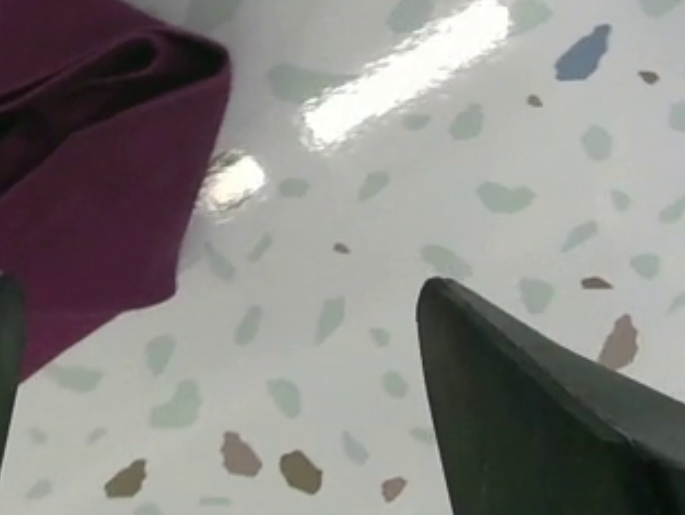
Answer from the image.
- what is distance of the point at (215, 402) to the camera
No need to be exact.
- about 29cm
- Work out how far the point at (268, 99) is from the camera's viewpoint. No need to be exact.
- about 25cm
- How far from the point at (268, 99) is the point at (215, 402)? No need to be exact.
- about 10cm
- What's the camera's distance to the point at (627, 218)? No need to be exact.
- about 29cm
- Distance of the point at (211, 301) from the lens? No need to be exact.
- about 27cm
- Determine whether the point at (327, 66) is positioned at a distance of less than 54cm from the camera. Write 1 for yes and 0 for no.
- 1
